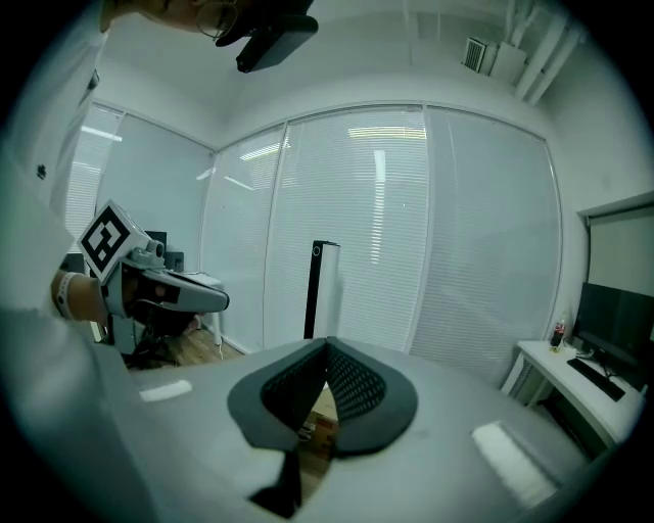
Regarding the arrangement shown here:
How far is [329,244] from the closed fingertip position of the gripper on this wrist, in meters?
0.666

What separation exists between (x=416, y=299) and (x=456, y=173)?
2.794ft

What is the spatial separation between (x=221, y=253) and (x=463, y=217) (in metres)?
2.107

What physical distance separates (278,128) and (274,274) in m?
1.396

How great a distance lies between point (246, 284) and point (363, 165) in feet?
4.531

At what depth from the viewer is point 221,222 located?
4.854 feet

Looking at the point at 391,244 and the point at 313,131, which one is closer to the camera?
the point at 391,244

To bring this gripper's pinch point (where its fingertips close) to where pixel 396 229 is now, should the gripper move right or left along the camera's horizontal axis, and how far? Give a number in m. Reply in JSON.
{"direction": "right", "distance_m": 0.440}

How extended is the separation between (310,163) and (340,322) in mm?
1207

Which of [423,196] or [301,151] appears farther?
[301,151]

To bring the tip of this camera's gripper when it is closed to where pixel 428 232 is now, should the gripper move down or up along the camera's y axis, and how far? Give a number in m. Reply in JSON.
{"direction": "up", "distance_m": 0.243}

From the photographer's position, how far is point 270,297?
1.256 metres

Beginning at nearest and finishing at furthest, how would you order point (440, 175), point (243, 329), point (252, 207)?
point (440, 175) < point (252, 207) < point (243, 329)

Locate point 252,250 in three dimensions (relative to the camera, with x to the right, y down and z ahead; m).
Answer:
(-0.655, -0.119, 1.307)

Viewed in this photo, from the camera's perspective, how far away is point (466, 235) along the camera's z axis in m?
0.738

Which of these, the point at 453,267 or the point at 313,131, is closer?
the point at 453,267

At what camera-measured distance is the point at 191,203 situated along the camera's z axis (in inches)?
57.23

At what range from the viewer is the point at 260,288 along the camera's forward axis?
1.294m

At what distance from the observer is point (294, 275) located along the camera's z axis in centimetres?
115.8

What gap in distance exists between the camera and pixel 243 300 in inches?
54.62

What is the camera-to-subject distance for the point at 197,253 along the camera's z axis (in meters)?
1.637

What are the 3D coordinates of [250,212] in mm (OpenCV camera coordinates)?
(-692, -470, 1305)

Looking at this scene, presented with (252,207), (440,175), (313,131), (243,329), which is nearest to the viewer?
(440,175)

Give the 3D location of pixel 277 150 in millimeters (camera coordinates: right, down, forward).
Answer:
(-441, -1025, 1186)

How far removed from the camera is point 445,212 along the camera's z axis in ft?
2.559

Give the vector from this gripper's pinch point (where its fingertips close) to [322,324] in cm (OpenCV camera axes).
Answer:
(-1.4, 26.3, 67.7)

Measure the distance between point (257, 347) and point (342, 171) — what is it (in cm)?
173.5
